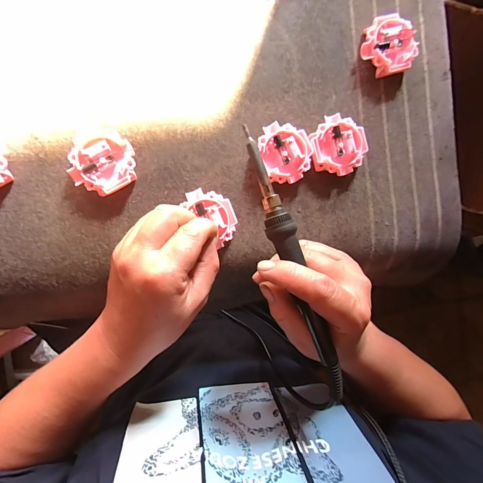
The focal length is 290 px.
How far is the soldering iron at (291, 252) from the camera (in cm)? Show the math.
Edges: (242, 126), (341, 375)
Actual size parallel to the image plane ≈ 19.3 cm
Size in pixels = √((341 − 242)² + (375 − 126)²) = 268 px
Distance = focal length × actual size / size in pixels = 290 × 19.3 / 268 = 20.9 cm
